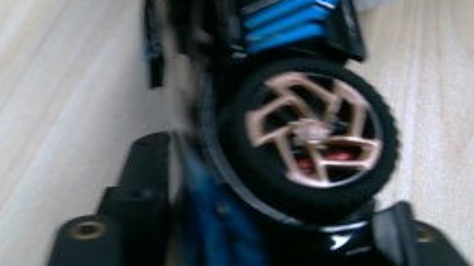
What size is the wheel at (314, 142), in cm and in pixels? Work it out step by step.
Real size ≈ 2.8 cm
Endpoints: (248, 76), (369, 197)
Size in the image = √((369 − 248)² + (197 − 76)²) = 171 px
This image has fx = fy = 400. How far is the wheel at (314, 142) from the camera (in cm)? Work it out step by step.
Depth = focal length × real size ÷ size in the image = 400 × 2.8 ÷ 171 = 6.5 cm
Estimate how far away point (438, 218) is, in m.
0.111
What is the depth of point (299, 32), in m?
0.071
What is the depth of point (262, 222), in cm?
6.4
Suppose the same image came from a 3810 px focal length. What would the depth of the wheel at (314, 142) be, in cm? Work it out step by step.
Depth = focal length × real size ÷ size in the image = 3810 × 2.8 ÷ 171 = 62.4 cm
